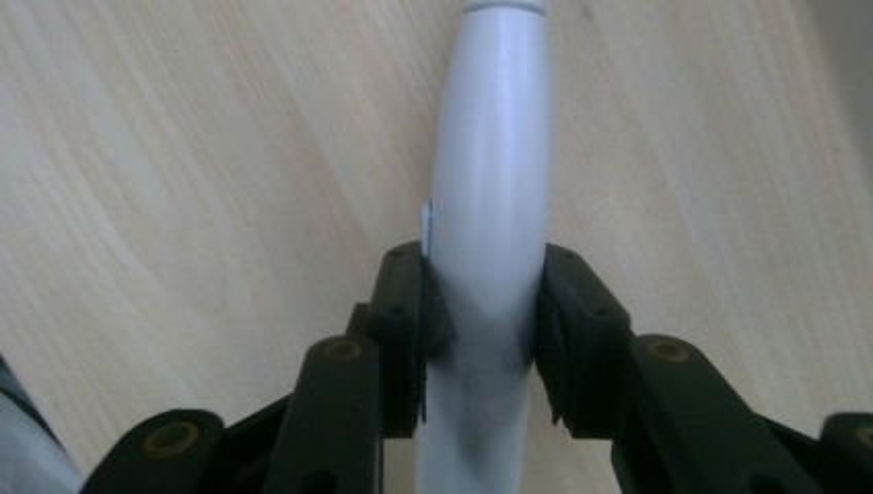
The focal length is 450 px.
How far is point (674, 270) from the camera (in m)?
0.131
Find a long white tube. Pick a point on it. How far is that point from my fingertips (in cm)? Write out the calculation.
Where the fingertips would meet: pixel (471, 272), depth ≈ 11.2 cm
Long white tube: pixel (491, 206), depth ≈ 8.6 cm
Ahead = object depth − fingertip depth = 8.6 − 11.2 = -2.6 cm
Right of the fingertips ≈ 0.2 cm
Down from the fingertips ≈ -1.4 cm
Distance = √(ahead² + right² + down²) = √((-2.6)² + 0.2² + (-1.4)²) = 3.0 cm
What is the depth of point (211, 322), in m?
0.131
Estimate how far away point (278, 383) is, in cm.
13.4
